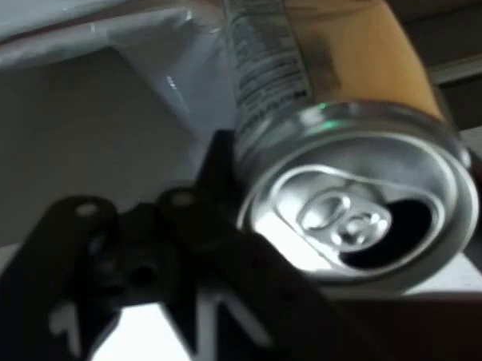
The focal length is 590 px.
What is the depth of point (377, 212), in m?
0.14
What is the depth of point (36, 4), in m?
0.48
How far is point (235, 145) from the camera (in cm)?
14.5
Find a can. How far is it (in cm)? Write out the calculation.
Pixel: (352, 160)
Edge pixels: (237, 112), (435, 97)
Apparent size = √((435 - 237)² + (112 - 97)²) = 199 px
True size ≈ 4.8 cm
Distance from the camera = focal length · true size / apparent size = 590 · 4.8 / 199 = 14.2 cm
